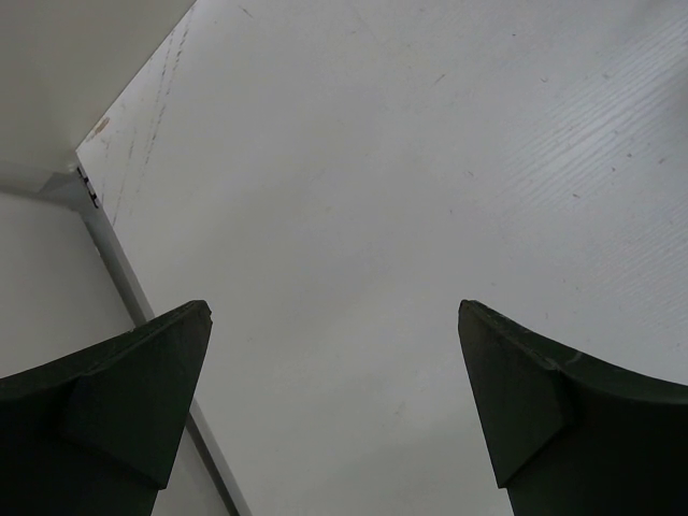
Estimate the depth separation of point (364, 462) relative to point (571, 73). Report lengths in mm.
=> 61
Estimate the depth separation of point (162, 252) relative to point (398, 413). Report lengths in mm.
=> 119
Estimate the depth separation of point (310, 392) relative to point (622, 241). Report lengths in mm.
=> 101
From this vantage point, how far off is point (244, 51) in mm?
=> 441
